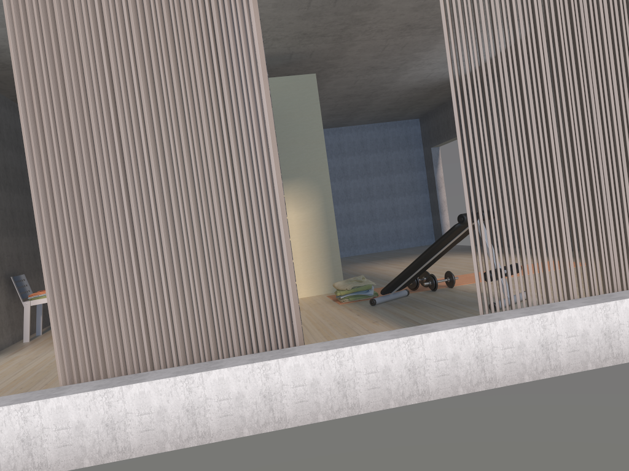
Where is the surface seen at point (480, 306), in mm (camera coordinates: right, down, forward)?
(841, 360, 2767)

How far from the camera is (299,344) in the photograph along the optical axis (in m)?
2.62

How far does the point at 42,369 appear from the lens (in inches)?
163

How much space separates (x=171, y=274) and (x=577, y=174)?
83.6 inches

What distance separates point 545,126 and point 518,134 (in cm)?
15

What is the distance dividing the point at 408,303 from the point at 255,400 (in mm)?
2745

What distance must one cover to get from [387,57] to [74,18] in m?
5.00

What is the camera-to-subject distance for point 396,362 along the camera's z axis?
2482mm

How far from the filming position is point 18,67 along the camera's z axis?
2.43 m

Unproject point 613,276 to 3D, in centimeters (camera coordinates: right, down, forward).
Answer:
(158, 22, 289)

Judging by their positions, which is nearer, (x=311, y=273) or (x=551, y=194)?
(x=551, y=194)

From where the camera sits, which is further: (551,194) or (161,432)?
(551,194)

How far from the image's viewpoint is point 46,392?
7.72ft

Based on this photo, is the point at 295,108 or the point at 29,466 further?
the point at 295,108

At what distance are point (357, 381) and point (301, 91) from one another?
14.4 feet

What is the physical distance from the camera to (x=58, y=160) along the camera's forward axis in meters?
2.45

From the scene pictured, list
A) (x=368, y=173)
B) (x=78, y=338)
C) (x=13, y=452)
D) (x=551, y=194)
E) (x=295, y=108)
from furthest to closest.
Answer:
(x=368, y=173), (x=295, y=108), (x=551, y=194), (x=78, y=338), (x=13, y=452)

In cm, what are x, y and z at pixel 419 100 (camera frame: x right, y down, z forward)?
(191, -245, 986)

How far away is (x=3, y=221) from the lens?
5796 millimetres

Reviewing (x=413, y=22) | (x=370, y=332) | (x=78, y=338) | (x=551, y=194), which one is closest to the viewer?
(x=78, y=338)

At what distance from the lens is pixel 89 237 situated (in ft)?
8.10

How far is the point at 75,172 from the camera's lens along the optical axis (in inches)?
97.4

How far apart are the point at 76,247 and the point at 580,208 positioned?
253cm
